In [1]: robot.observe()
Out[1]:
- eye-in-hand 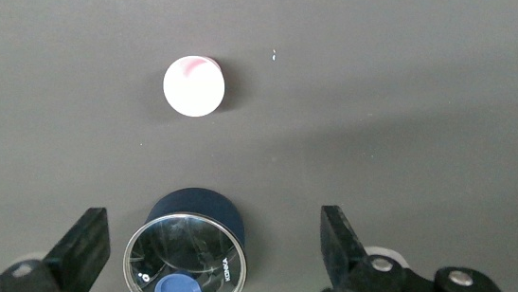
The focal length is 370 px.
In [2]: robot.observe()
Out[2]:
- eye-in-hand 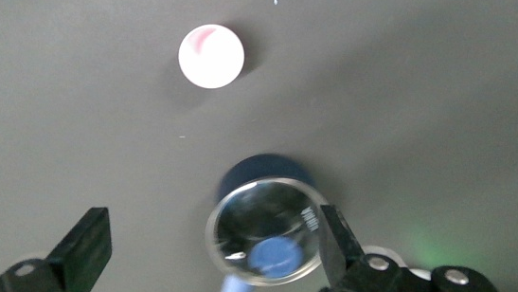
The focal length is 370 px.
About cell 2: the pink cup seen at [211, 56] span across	83 mm
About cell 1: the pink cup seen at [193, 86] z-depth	468 mm
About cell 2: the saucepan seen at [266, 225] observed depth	527 mm
